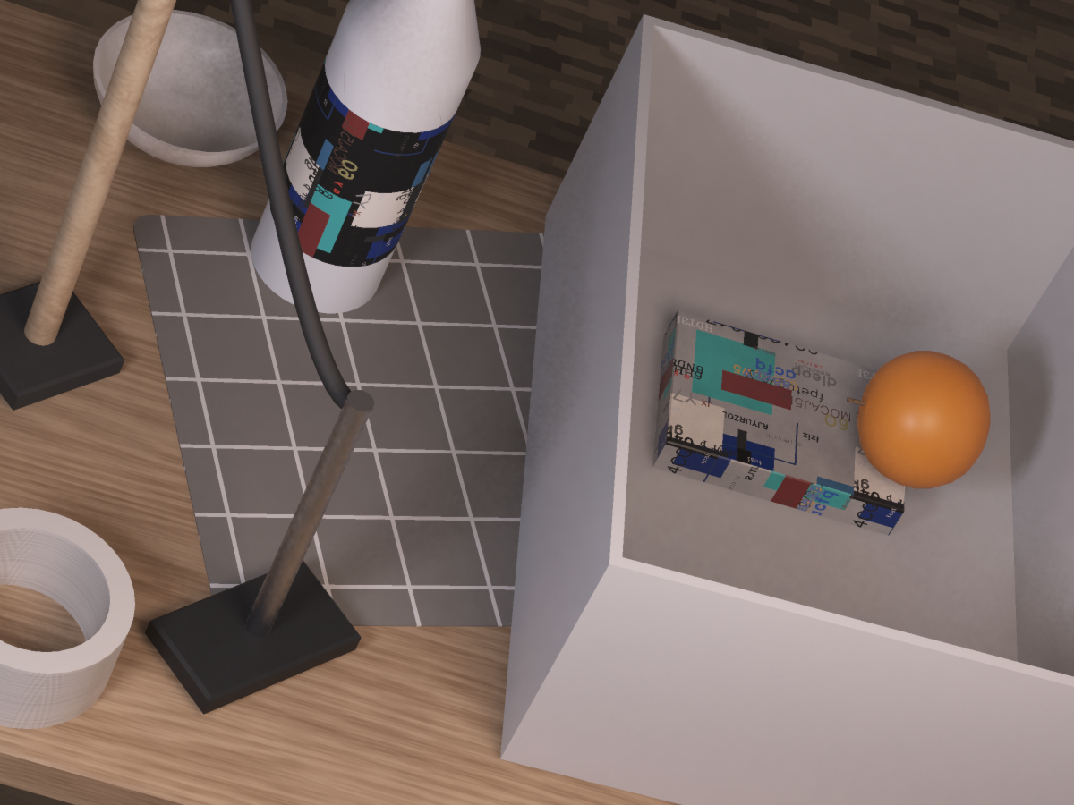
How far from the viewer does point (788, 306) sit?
2.220m

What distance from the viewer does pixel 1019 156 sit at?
214.0 cm

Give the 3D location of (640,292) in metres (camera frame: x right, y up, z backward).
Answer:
(0.060, 0.065, -2.187)

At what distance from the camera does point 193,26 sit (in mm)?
2172

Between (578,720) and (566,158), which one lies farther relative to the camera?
(566,158)

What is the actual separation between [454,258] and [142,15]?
1.263 ft

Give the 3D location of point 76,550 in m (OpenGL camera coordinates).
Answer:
(-0.231, -0.074, -1.879)

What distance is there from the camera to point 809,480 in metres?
2.100

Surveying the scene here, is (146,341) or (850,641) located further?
(146,341)

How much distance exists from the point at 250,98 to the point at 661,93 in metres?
0.403

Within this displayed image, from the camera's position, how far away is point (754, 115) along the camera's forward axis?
2129mm

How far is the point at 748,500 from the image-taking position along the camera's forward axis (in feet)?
6.918

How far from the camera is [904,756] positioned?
6.283ft

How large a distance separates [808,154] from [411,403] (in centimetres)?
27.7

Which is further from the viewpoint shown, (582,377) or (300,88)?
(300,88)

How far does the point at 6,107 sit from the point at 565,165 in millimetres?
1355

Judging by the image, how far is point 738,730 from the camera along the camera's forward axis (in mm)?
1908

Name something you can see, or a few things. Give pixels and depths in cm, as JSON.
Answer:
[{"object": "bowl", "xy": [192, 93], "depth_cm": 217.2}]
